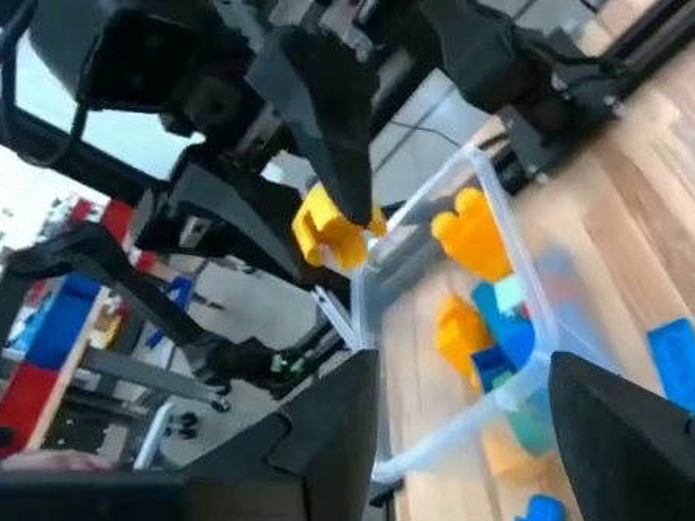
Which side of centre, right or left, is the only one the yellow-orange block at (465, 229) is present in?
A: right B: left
A
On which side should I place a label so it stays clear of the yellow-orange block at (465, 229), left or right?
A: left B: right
A
